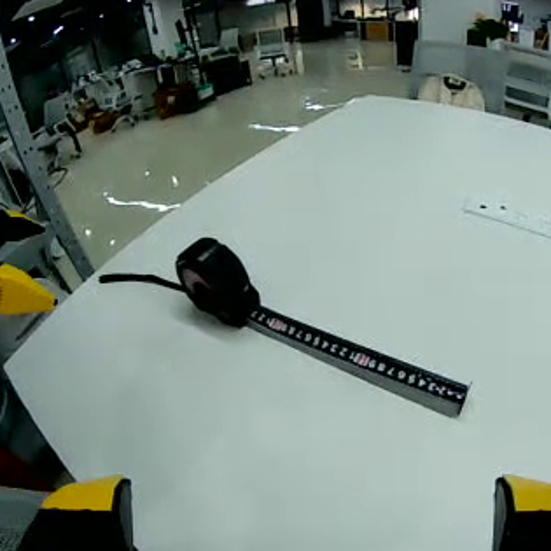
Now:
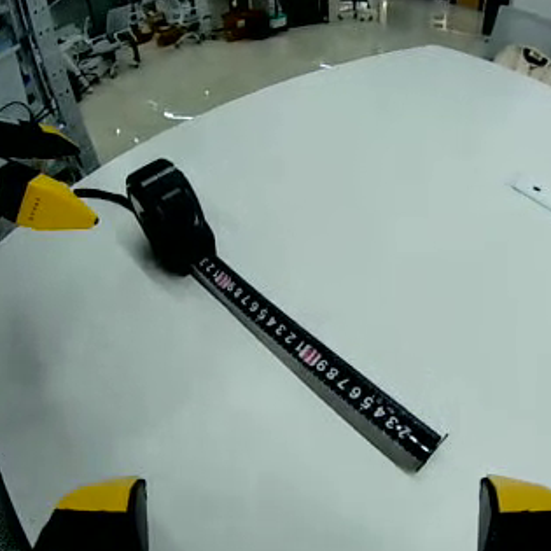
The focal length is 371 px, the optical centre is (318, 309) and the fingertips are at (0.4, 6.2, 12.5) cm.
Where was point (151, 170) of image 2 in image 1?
[200, 248]
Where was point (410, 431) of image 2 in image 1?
[445, 388]
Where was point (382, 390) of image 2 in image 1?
[420, 368]
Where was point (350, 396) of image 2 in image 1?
[398, 377]
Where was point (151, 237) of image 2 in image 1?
[199, 303]
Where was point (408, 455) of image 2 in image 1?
[448, 403]
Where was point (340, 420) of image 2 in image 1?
[394, 396]
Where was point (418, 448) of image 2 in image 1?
[454, 397]
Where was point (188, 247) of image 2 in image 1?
[241, 304]
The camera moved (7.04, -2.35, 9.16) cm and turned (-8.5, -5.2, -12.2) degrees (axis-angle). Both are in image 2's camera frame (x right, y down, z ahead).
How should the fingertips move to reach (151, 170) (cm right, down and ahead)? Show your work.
In image 1: (200, 248)
Lens distortion: too large to triangulate
Depth by eye ~ 26.8 cm
Right of the camera ~ -13.8 cm
Down from the camera ~ -11.4 cm
Offset = (right, down, depth) - fingertips = (-13.8, -11.4, 26.8) - (0.4, 6.2, 12.5) = (-14.2, -17.6, 14.3) cm
Is that point where the fingertips would close? no
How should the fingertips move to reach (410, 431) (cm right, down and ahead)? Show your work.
In image 1: (445, 388)
Lens distortion: small
Corrected for the turn = (445, 388) rotated by (8.5, 5.2, 12.2) degrees = (466, 363)
Parallax in y = 363 - 431 = -68 px
Pixels from centre = 363 - 309 = 54 px
Depth = (focal length * move down - pixels from centre * move ahead) / parallax = (371 * (-2.35) - 54 * 9.16) / (-68) = (-871.85 - 494.64) / (-68) = -1366.49 / (-68) = 20.1 cm
Right of the camera ~ 5.3 cm
Down from the camera ~ 7.0 cm
Offset = (right, down, depth) - fingertips = (5.3, 7.0, 20.1) - (0.4, 6.2, 12.5) = (4.9, 0.8, 7.6) cm
Is that point where the fingertips would close? no
